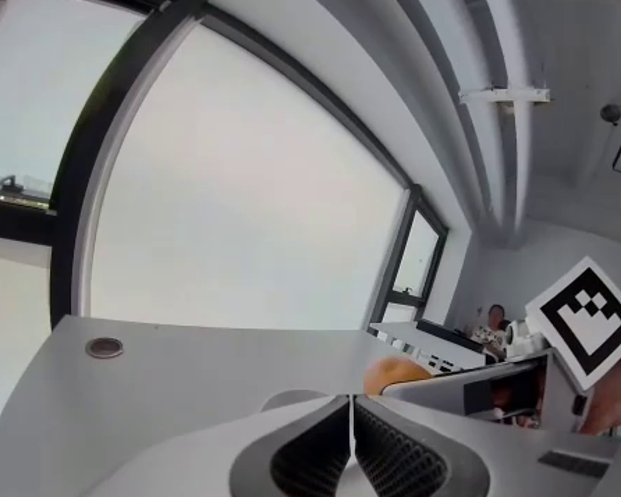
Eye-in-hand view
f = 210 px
Given the spot at (229, 135) and the spot at (440, 259), the farther one from the lens is the spot at (440, 259).
The actual distance between the spot at (318, 350) and the spot at (468, 345) is close to 106 cm.
Along the optical axis, the spot at (462, 262) lies beyond the spot at (318, 350) by 126 cm.
From the viewpoint of this photo, the spot at (468, 345) is 93 cm away.
The camera's distance to the spot at (467, 234) comes out to 180 cm.
In this image, the depth of the spot at (414, 288) is roughly 182 cm.
